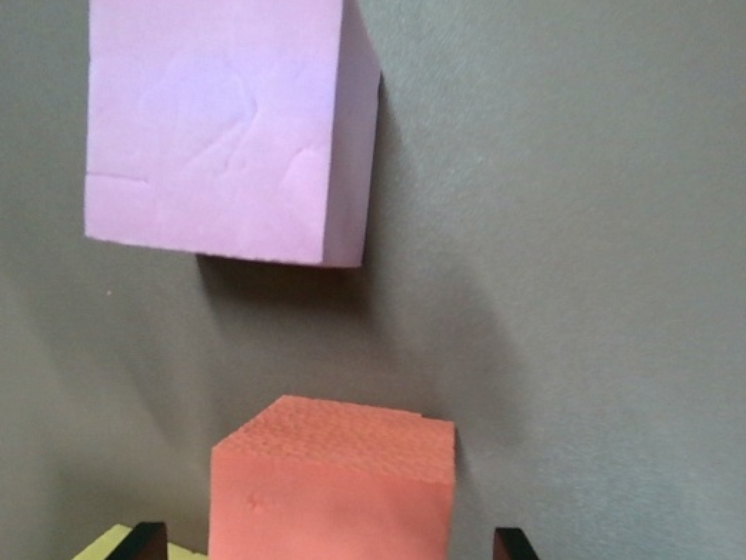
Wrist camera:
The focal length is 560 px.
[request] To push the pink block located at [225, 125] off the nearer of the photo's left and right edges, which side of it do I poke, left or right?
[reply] right
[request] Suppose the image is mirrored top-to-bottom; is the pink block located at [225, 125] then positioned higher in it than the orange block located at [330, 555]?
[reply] no
